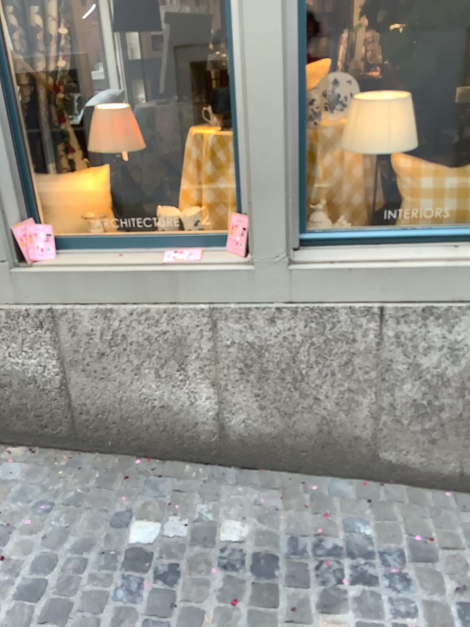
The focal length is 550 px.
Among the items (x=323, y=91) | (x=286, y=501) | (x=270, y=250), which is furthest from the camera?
(x=323, y=91)

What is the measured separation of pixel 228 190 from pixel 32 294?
874mm

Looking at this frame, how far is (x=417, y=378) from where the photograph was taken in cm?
206

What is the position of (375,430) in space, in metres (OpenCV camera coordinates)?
(0.55, 0.46, 2.17)

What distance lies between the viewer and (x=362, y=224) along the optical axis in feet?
7.20

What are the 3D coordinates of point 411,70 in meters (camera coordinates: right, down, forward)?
(0.95, -1.30, 2.90)

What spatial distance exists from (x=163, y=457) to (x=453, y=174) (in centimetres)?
161

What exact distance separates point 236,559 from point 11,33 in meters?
2.05

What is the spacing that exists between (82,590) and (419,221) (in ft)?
5.69

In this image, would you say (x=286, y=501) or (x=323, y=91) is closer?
(x=286, y=501)

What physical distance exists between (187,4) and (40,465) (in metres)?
2.64

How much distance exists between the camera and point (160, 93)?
3339 mm

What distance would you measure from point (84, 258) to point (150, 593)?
120cm

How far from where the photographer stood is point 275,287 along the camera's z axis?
1995 mm

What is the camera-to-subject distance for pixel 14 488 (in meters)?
2.14

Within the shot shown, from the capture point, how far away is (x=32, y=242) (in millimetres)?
2063

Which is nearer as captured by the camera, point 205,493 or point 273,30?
point 273,30

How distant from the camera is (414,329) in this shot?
199 cm

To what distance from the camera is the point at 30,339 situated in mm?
2197

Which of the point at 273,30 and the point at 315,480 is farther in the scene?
the point at 315,480

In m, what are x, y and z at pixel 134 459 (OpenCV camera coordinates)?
(-0.42, 0.61, 2.31)

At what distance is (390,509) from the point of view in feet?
6.89

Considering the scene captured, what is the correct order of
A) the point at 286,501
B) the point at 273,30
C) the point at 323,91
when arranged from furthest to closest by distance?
1. the point at 323,91
2. the point at 286,501
3. the point at 273,30
